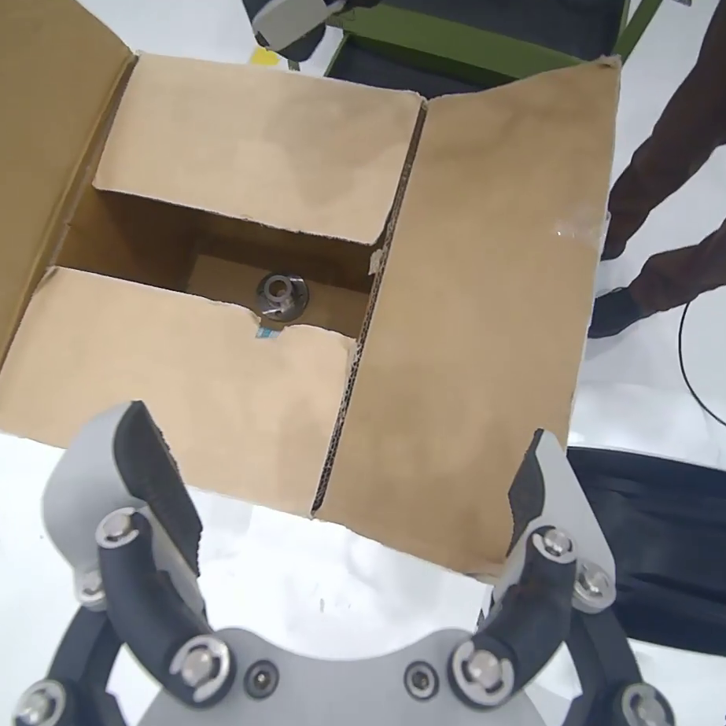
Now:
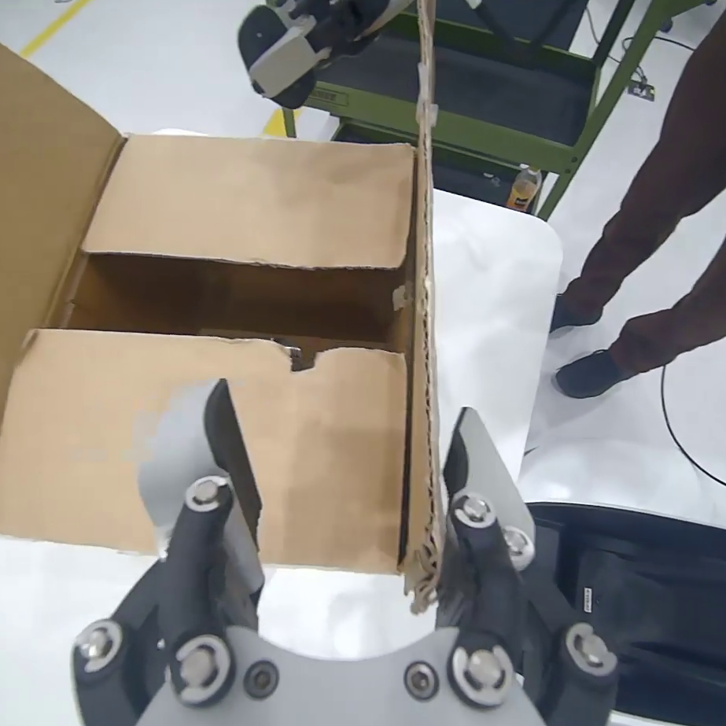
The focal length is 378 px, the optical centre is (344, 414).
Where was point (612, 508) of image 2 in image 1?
[619, 451]
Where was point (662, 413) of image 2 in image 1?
[677, 353]
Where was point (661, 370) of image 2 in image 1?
[681, 309]
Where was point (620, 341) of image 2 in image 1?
[642, 279]
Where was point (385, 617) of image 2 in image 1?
[404, 557]
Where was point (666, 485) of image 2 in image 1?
[674, 429]
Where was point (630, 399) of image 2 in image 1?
[646, 338]
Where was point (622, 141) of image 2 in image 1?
[656, 52]
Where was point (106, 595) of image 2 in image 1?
hidden
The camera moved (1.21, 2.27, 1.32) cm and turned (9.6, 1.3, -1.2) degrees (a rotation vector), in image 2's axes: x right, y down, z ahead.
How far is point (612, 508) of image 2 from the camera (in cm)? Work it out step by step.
In image 1: (619, 451)
Lens distortion: too large to triangulate
Depth by eye ≈ 61.0 cm
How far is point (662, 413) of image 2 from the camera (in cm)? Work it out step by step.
In image 1: (677, 353)
Lens distortion: too large to triangulate
Depth by eye ≈ 101.7 cm
